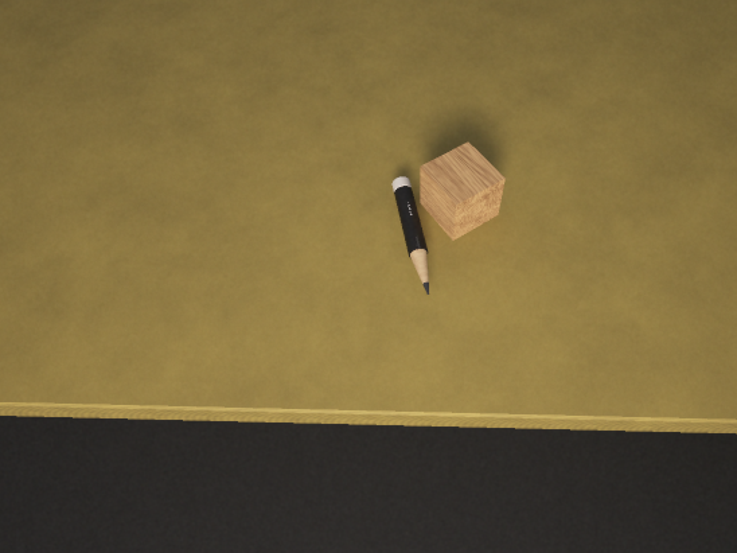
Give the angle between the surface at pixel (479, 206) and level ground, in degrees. 90°
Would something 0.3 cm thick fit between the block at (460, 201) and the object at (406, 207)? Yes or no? yes
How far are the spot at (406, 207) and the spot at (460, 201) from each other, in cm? 5.8 cm
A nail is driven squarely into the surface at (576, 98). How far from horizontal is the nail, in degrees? 90°
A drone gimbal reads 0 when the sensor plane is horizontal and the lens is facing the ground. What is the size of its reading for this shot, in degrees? 31°
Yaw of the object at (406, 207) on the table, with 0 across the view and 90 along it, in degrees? 81°
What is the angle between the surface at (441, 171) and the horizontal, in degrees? 0°
